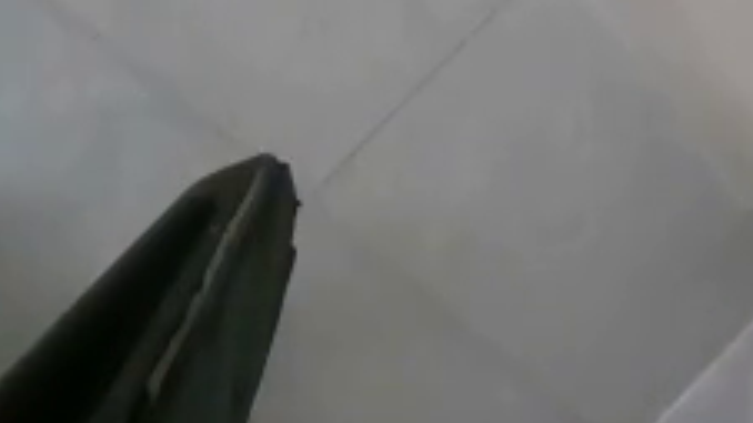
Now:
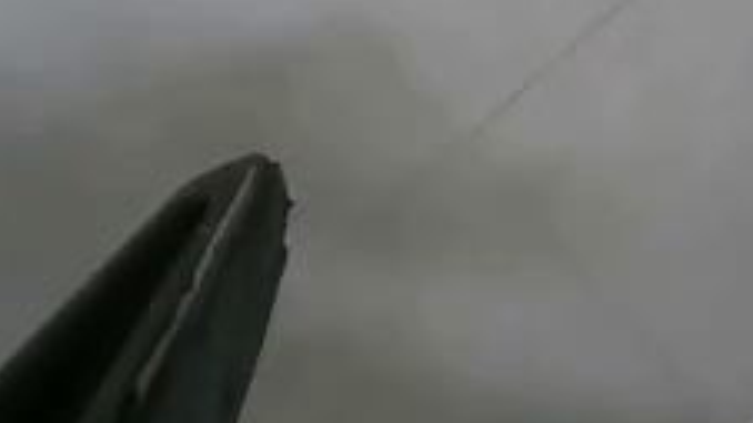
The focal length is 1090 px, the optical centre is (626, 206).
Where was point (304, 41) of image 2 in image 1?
[125, 112]
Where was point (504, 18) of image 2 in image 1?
[337, 71]
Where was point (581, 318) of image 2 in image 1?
[451, 360]
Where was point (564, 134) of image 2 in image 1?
[413, 182]
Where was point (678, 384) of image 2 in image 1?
[558, 415]
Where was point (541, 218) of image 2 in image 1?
[398, 266]
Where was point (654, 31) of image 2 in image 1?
[495, 72]
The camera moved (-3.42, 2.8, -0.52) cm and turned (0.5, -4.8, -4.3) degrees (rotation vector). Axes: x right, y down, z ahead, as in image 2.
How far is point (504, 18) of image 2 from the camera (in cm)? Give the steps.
In image 1: (337, 71)
Lens distortion: small
Corrected for the turn = (337, 71) rotated by (-0.5, 4.8, 4.3) degrees = (443, 65)
Disparity in x = 443 - 504 = -61 px
Pixels from centre = 443 - 626 = -183 px
Depth = (focal length * move right - pixels from centre * move ahead) / disparity = (1090 * (-3.42) - (-183) * (-0.52)) / (-61) = (-3727.8 - 95.16) / (-61) = -3822.96 / (-61) = 62.7 cm
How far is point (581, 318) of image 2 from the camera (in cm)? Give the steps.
In image 1: (451, 360)
Lens distortion: small
Corrected for the turn = (451, 360) rotated by (-0.5, 4.8, 4.3) degrees = (532, 358)
Disparity in x = 532 - 581 = -49 px
Pixels from centre = 532 - 626 = -94 px
Depth = (focal length * move right - pixels from centre * move ahead) / disparity = (1090 * (-3.42) - (-94) * (-0.52)) / (-49) = (-3727.8 - 48.88) / (-49) = -3776.68 / (-49) = 77.1 cm
